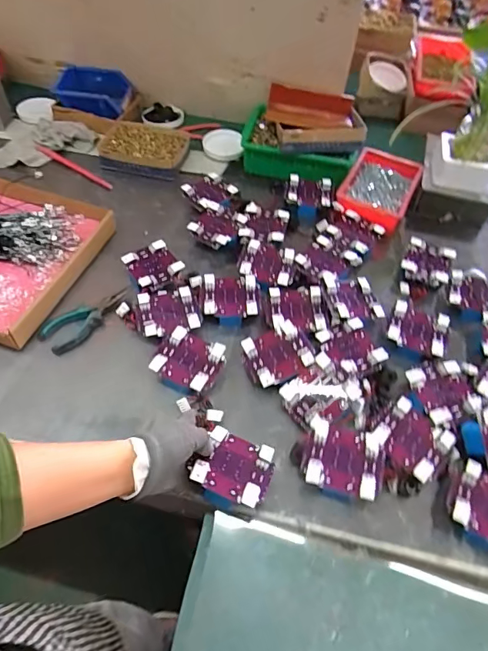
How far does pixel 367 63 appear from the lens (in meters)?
1.073

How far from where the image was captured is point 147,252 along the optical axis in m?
0.780

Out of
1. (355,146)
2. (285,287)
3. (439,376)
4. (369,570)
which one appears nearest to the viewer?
(369,570)

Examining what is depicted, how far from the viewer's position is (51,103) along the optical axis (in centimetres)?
107.1

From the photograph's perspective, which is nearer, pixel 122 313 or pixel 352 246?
pixel 122 313

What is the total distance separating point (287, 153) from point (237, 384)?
516 millimetres

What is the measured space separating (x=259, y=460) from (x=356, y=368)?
205mm

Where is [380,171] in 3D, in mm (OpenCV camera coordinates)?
(289, -326, 925)

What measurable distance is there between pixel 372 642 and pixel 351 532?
0.369 ft

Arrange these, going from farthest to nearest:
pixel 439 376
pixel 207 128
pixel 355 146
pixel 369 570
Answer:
pixel 207 128 → pixel 355 146 → pixel 439 376 → pixel 369 570

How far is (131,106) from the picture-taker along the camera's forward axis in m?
1.083

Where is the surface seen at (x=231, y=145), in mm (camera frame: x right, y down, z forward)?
(-30, -422, 1024)

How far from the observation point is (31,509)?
400mm

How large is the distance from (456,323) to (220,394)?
1.375ft

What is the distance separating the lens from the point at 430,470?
1.826 ft

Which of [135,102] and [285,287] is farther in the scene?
[135,102]

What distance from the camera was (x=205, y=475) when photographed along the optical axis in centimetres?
52.3

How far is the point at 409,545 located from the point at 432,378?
0.771 ft

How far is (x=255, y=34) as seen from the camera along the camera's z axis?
827mm

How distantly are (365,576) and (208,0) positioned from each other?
1.018 meters

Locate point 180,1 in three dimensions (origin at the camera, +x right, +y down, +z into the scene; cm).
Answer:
(-12.9, -66.1, 89.3)

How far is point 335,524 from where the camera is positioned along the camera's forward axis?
0.549 m

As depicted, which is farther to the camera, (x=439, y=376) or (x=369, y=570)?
(x=439, y=376)
